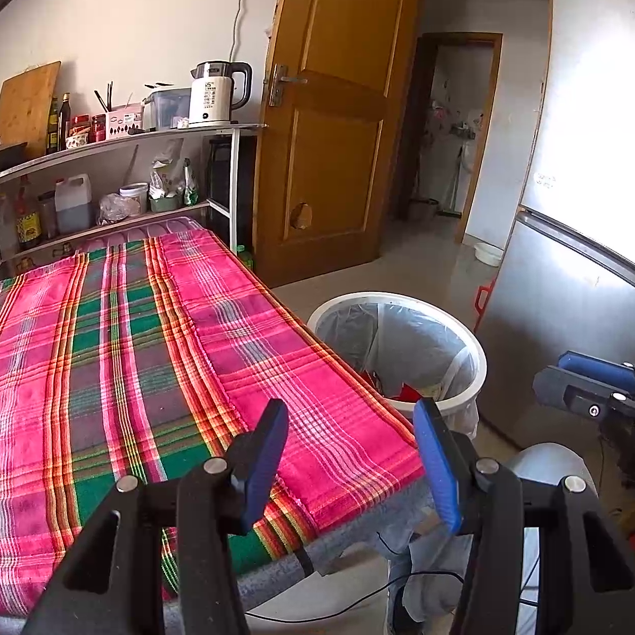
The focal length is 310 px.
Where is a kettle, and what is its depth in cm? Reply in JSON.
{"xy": [211, 103], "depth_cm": 72.1}
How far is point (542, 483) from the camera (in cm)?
6.8
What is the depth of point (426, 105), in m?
2.470
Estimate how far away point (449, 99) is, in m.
2.714
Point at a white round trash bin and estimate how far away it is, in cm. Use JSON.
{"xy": [400, 338], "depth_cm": 51.2}
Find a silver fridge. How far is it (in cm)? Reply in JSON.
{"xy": [577, 226], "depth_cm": 52.8}
